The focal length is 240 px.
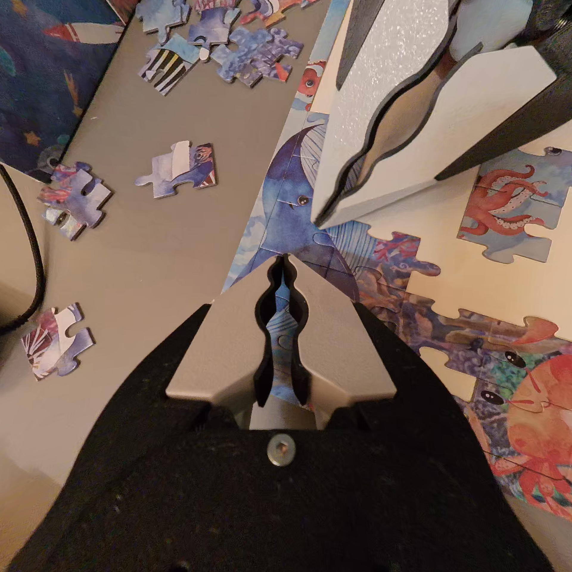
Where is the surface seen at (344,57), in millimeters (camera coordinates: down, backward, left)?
(-92, -96, -23)

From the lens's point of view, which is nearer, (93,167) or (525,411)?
(525,411)

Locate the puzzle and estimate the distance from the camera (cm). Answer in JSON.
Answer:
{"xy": [287, 216], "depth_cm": 15.9}

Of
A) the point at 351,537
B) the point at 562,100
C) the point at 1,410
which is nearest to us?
the point at 351,537

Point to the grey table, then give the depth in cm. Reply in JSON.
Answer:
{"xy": [155, 263], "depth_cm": 16.7}

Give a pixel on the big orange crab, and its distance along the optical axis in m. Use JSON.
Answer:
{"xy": [545, 411], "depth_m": 0.124}

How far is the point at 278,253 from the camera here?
15.6cm

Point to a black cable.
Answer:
(31, 232)

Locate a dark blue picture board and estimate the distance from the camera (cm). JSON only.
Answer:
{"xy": [40, 77], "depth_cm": 16.8}

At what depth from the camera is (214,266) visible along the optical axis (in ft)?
0.53

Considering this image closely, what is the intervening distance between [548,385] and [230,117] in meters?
0.26

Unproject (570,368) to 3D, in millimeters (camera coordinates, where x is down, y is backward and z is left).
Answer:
(43, -125, -148)

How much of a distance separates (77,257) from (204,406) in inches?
7.12

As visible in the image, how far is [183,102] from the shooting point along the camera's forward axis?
0.610 ft

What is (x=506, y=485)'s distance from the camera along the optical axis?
0.397 feet

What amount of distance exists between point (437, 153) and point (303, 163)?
0.09 metres

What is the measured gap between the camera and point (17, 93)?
0.16 metres

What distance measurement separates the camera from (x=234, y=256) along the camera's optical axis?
16.0 centimetres

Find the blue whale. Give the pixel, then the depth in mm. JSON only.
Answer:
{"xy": [278, 198], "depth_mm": 162}

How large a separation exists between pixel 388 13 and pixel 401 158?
47 mm

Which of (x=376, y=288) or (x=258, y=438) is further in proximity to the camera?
(x=376, y=288)

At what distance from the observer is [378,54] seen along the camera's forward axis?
91 millimetres

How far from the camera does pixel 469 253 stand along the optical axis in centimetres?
14.1
